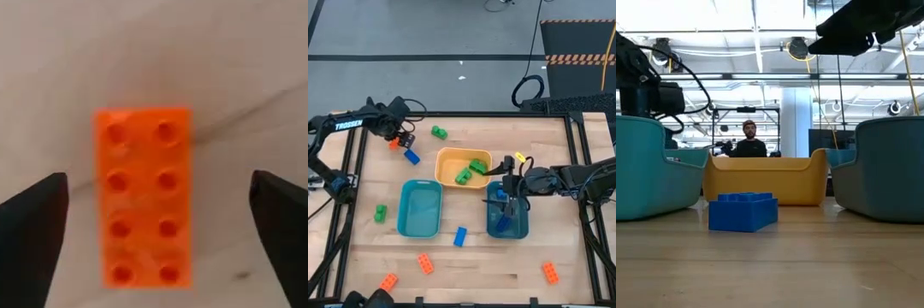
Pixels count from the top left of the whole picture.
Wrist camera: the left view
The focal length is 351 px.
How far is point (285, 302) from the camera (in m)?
0.14
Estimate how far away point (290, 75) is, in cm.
13.2
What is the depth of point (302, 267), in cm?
7.9
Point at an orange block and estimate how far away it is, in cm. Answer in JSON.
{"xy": [144, 197], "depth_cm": 12.0}
